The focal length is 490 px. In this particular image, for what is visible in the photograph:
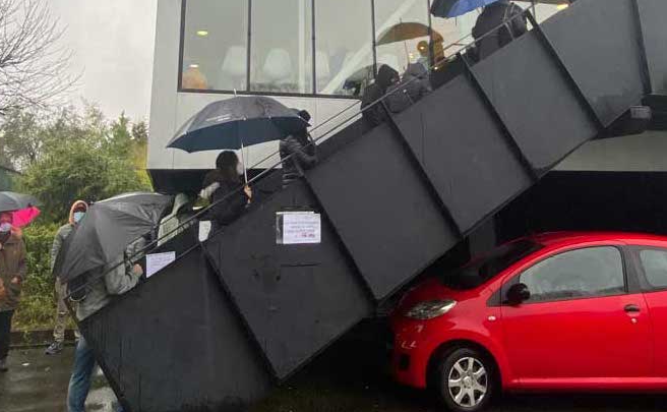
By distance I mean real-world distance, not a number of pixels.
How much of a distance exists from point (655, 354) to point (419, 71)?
347 cm

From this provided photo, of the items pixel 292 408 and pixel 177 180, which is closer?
pixel 292 408

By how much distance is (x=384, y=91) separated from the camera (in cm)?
535

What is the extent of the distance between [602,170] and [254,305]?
670 centimetres

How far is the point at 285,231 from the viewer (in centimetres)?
436

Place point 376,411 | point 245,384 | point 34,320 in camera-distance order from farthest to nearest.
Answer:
point 34,320, point 376,411, point 245,384

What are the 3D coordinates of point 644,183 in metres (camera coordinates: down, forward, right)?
(-0.56, 11.88, 7.36)

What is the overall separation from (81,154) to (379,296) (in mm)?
9168

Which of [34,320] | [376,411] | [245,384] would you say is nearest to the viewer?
[245,384]

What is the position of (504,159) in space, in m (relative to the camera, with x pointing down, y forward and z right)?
(-0.48, 4.98, 1.73)

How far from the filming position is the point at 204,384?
158 inches

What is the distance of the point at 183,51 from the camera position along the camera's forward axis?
7548 mm

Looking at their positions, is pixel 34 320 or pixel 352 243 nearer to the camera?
pixel 352 243

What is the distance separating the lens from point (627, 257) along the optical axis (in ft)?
16.1

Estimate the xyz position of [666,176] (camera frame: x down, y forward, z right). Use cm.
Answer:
(-71, 1143, 759)

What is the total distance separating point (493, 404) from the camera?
516cm

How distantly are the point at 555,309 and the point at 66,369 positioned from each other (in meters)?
5.87

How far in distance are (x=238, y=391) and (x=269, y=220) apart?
1446mm

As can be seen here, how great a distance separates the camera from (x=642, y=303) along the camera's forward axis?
477 cm

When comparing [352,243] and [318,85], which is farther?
[318,85]

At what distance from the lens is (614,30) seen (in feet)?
18.1

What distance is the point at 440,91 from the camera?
4.87 metres

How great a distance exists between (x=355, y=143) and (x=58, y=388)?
177 inches
